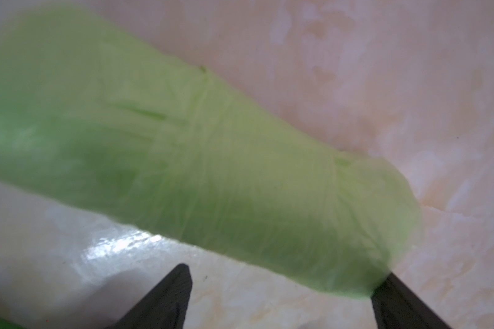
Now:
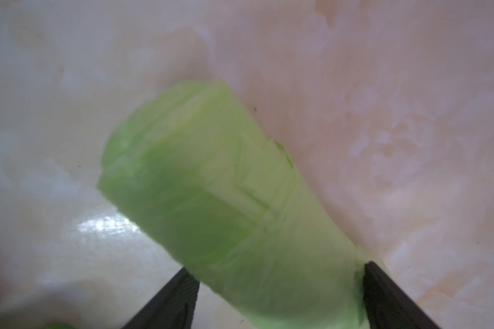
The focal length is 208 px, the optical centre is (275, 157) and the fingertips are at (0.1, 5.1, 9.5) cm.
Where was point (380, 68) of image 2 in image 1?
out of view
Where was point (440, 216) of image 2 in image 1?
[404, 110]
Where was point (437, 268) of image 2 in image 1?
[417, 177]
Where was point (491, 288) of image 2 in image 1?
[484, 192]
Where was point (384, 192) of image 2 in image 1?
[329, 87]
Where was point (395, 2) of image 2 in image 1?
out of view
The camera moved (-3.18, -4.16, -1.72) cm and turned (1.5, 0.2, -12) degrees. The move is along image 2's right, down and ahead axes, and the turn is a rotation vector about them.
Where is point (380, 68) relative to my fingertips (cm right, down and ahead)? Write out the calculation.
In image 1: out of view, so can't triangulate
Depth by eye: about 9.8 cm
Right of the camera: about 5.0 cm
Down from the camera: about -3.9 cm
From the fingertips = (right, down, depth) - fingertips = (5.0, -3.9, 9.8) - (0.1, 5.1, 9.5) = (4.9, -9.0, 0.3) cm
Between the fingers? no
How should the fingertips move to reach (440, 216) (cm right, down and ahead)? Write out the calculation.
In image 1: (404, 110)
Lens distortion: small, but non-square pixels can throw off triangulation
Depth by eye: about 13.6 cm
Right of the camera: about 10.8 cm
Down from the camera: about 3.6 cm
From the fingertips = (right, down, depth) - fingertips = (10.8, 3.6, 13.6) - (0.1, 5.1, 9.5) = (10.7, -1.5, 4.1) cm
Between the fingers? no
